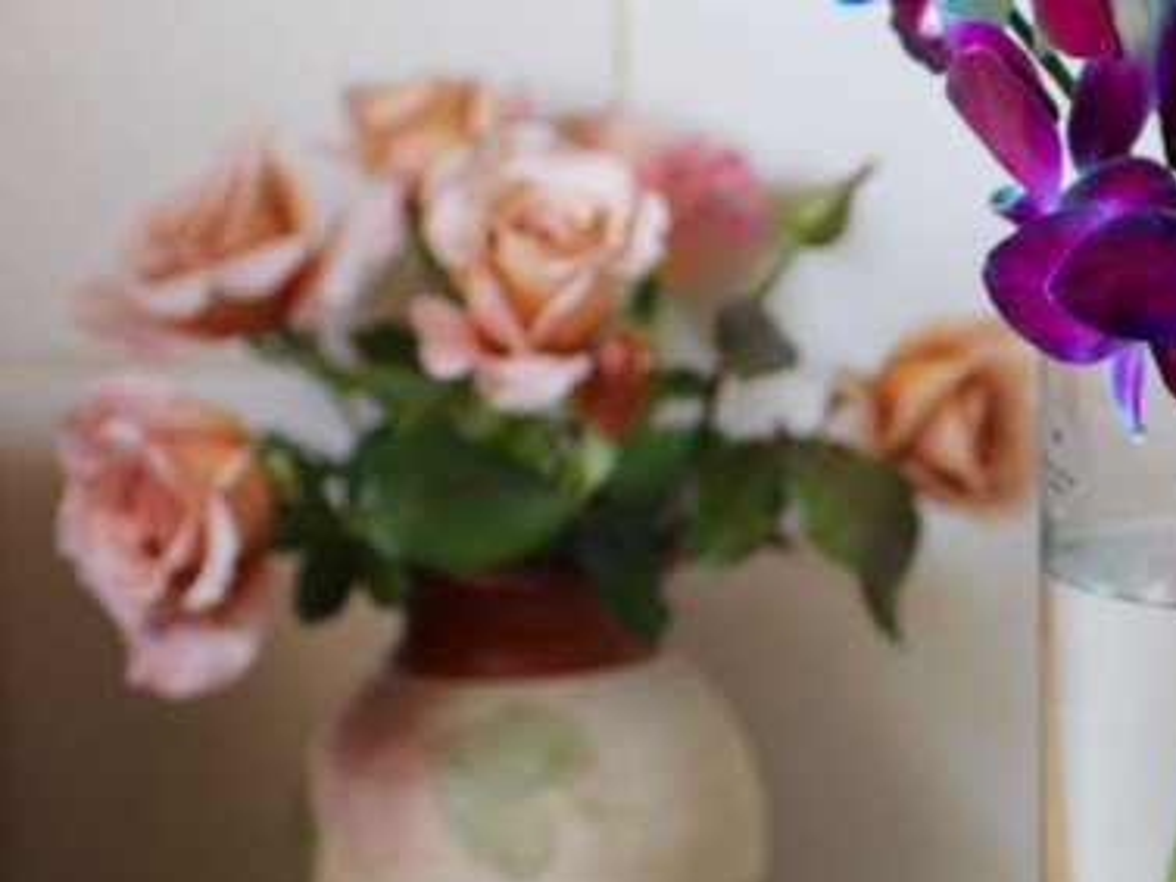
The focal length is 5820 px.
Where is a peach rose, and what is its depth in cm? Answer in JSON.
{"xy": [166, 531], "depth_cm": 148.2}
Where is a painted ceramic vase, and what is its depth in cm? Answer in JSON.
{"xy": [531, 827], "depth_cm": 149.6}
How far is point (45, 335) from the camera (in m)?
1.61
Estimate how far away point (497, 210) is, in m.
1.47
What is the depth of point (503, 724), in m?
1.50
